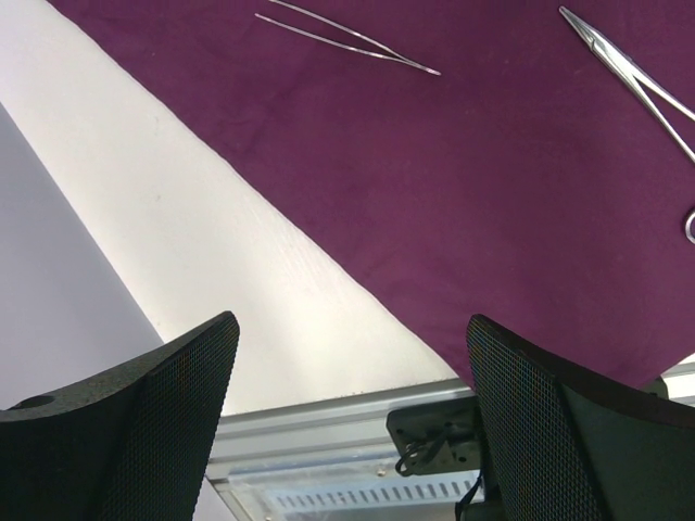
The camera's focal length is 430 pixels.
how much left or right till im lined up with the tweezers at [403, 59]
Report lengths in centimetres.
2.6 centimetres to the right
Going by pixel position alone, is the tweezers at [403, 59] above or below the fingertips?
above
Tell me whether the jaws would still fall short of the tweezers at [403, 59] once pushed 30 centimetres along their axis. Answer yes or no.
no
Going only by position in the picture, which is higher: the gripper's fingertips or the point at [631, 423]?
the gripper's fingertips
